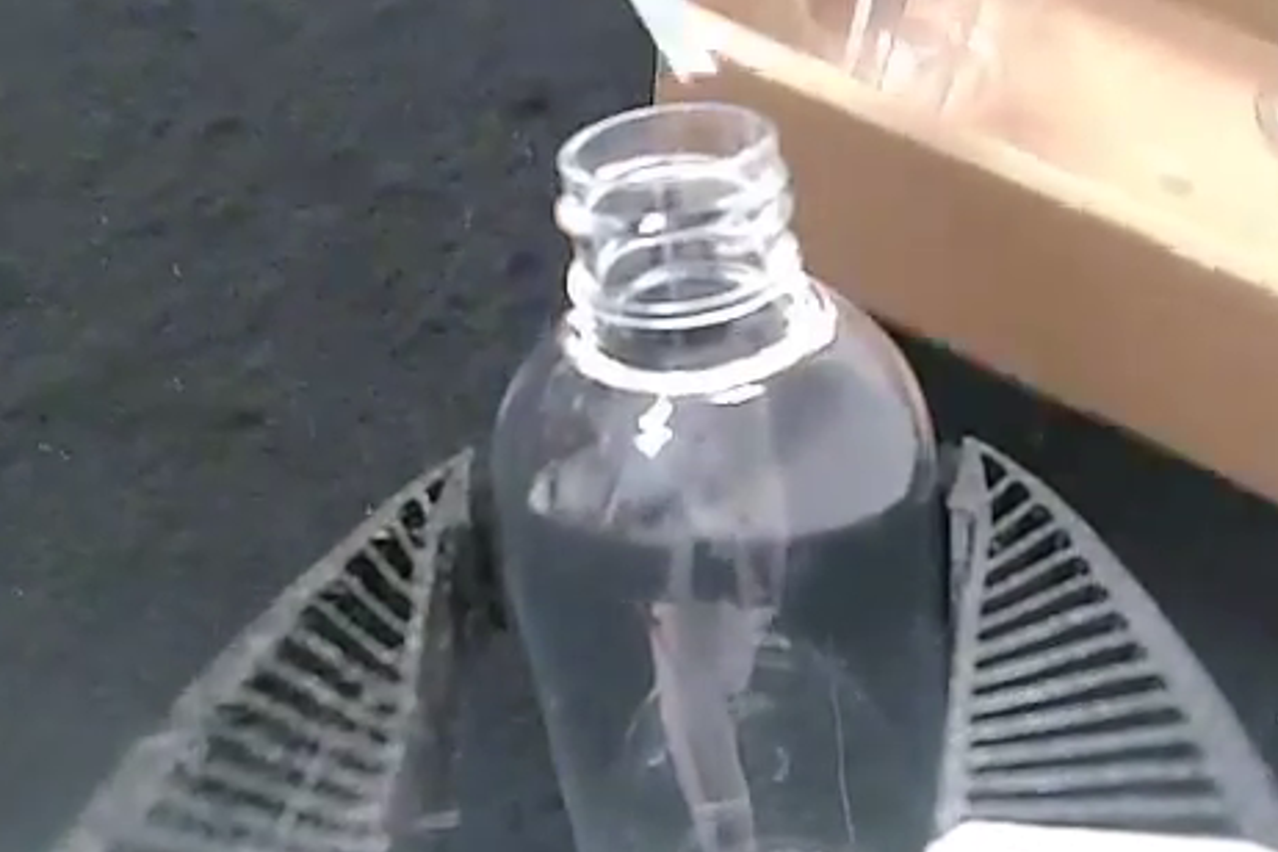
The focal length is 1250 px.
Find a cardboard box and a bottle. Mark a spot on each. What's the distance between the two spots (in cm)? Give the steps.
Cardboard box: pixel (1099, 228), depth ≈ 22.4 cm
Bottle: pixel (723, 524), depth ≈ 10.7 cm
Difference in the image plane ≈ 8.0 cm
Depth difference = 22.4 - 10.7 = 11.7 cm
Total distance = √(difference in the image plane² + depth difference²) = √(8.0² + 11.7²) = 14.2 cm
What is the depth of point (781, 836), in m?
0.119
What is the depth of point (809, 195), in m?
0.254
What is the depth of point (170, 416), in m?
0.236
